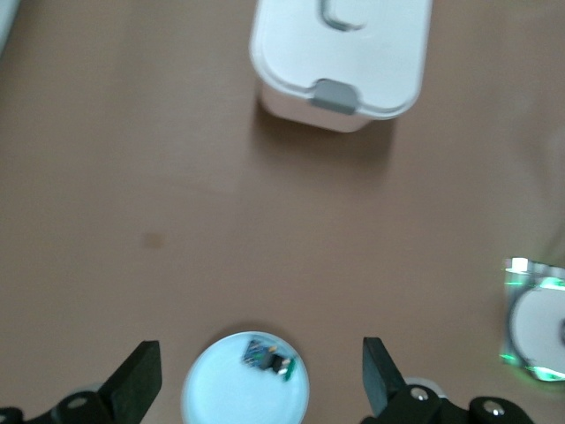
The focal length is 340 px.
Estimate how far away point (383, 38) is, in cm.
47.1
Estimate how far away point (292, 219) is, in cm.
57.5
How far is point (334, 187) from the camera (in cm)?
59.5
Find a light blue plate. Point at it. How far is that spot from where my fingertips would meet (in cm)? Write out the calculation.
Where the fingertips would meet: pixel (263, 345), depth ≈ 16.4 cm
Light blue plate: pixel (224, 392), depth ≈ 52.2 cm
Forward = object depth - fingertip depth = 52.2 - 16.4 = 35.8 cm
Right of the fingertips ≈ -8.3 cm
Down from the fingertips ≈ 20.9 cm
Total distance = sqrt(forward^2 + right^2 + down^2) = sqrt(35.8^2 + (-8.3)^2 + 20.9^2) = 42.3 cm
